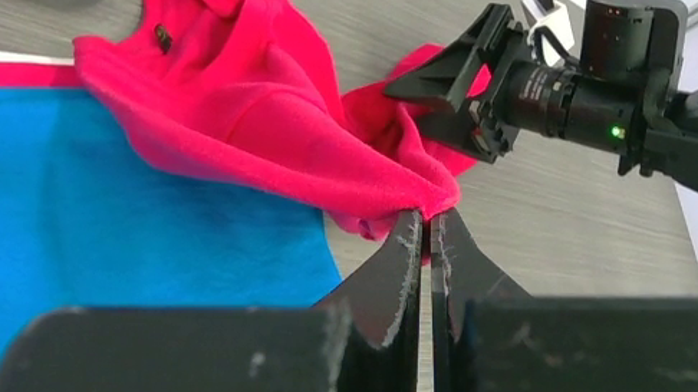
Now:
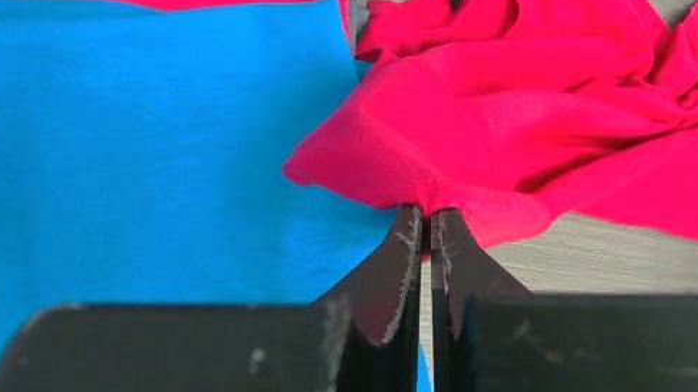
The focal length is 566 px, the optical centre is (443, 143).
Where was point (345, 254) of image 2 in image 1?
[289, 248]
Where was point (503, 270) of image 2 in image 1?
on the gripper
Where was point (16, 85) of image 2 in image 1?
[41, 142]
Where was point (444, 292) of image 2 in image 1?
on the gripper
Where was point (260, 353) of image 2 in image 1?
on the gripper
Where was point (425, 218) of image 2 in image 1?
on the gripper
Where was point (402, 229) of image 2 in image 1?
on the gripper
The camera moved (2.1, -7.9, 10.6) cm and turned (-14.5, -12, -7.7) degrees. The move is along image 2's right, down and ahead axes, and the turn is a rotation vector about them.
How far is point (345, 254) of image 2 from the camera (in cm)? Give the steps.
Same point in image 1: (289, 248)
Lens distortion: small
Without the rotation = (289, 248) rotated by (14.5, 12, 7.7) degrees = (410, 90)
Shift in y = 90 - 254 = -164 px
Pixels from centre = 90 - 143 = -53 px
Depth = (focal length · move down - pixels from centre · move ahead) / shift = (566 · (-7.9) - (-53) · 10.6) / (-164) = (-4471.4 - (-561.8)) / (-164) = -3909.6 / (-164) = 23.8 cm
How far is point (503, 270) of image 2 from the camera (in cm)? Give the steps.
Same point in image 1: it moves with the camera, so can't triangulate
Estimated depth ≈ 9.6 cm
